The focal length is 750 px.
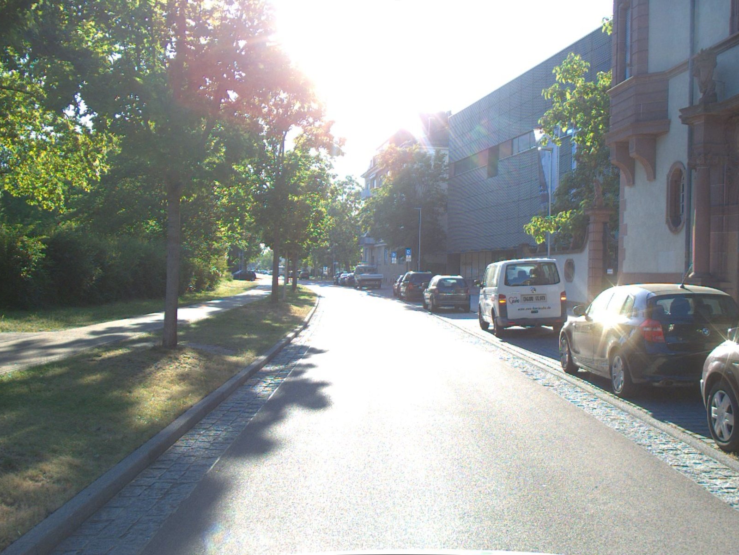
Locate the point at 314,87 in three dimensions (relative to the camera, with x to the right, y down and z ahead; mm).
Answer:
(-848, -2800, 11589)

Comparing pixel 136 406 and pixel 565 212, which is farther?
pixel 565 212

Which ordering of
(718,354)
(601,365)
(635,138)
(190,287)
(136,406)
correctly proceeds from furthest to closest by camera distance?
(190,287), (635,138), (601,365), (136,406), (718,354)

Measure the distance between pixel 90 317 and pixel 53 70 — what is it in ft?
32.8

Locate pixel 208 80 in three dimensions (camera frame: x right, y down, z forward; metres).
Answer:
(-2.29, -2.67, 10.65)

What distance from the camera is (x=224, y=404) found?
8723 mm

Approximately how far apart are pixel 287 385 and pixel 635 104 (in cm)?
1498

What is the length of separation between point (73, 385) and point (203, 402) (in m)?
1.57

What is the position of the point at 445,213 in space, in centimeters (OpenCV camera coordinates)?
(794, -637, 7739)

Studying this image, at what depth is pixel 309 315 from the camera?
25.8 metres

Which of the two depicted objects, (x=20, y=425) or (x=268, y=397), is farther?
(x=268, y=397)

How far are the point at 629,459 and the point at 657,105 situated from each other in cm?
1642

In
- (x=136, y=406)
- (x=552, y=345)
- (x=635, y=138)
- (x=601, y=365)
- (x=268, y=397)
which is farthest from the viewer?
(x=635, y=138)

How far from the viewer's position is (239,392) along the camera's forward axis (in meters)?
9.58

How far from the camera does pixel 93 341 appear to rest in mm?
13550

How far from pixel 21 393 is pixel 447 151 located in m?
71.6

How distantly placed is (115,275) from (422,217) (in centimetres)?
4681

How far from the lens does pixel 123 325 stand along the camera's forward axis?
17.3 meters

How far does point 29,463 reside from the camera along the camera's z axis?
5.48 m

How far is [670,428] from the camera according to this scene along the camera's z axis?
7666mm

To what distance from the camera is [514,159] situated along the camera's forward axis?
5471 cm

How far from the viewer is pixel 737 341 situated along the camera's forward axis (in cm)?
670

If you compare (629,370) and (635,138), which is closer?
(629,370)
